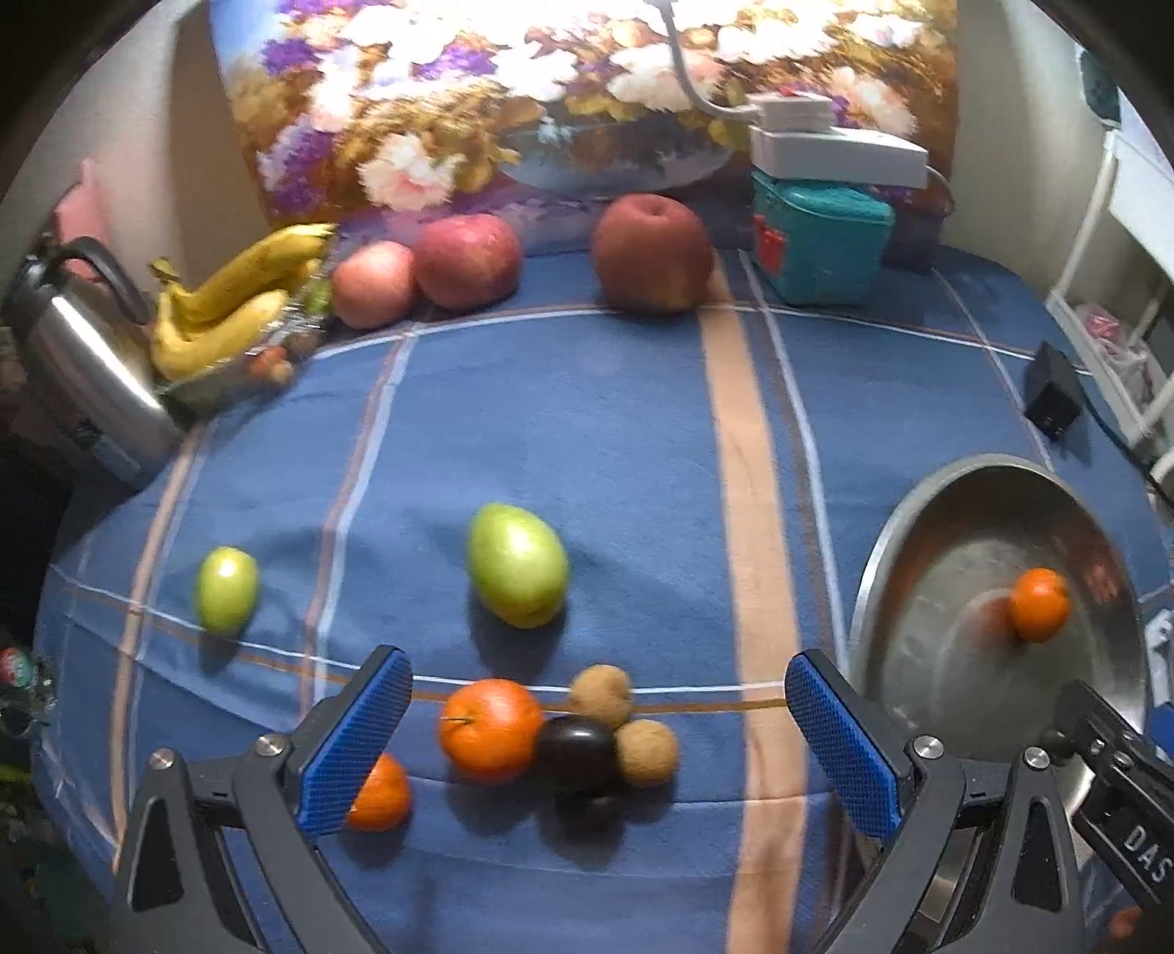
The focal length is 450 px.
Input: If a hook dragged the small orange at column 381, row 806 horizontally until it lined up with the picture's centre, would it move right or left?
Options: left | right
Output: right
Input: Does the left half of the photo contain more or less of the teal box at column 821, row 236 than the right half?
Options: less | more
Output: less
